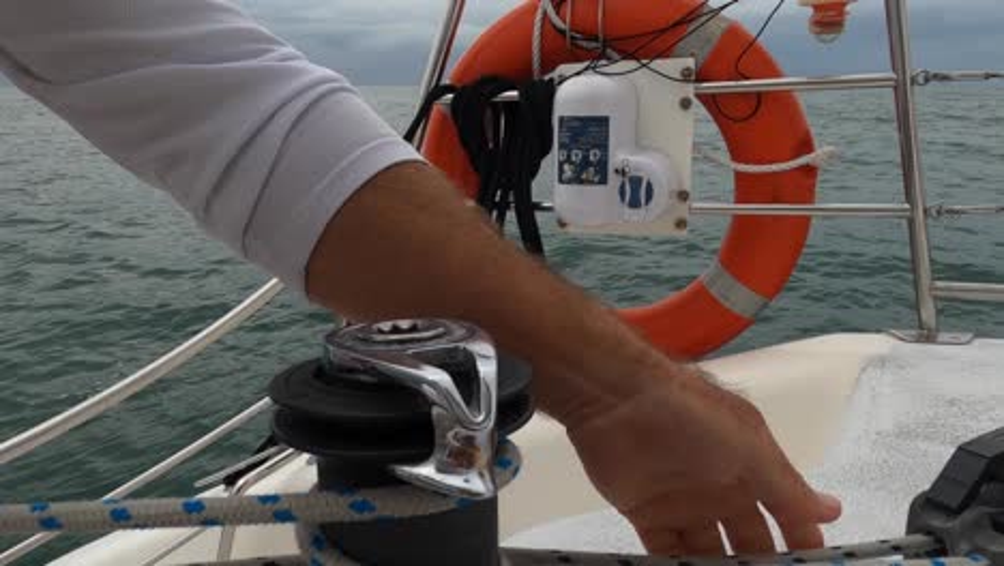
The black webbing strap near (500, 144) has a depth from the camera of 256 cm.
